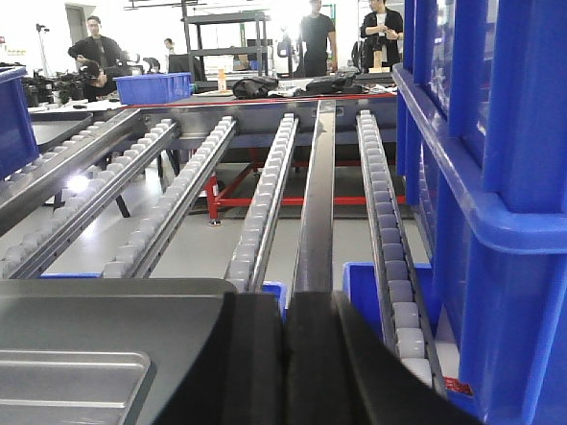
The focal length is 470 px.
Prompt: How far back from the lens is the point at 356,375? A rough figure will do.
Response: 8 centimeters.

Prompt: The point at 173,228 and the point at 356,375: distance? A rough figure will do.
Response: 64 centimeters.

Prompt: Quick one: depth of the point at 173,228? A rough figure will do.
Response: 70 centimeters.

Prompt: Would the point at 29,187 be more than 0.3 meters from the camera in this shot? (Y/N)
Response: Y.

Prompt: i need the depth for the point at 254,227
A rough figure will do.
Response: 64 centimeters.

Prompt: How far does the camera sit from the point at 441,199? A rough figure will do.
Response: 42 centimeters.

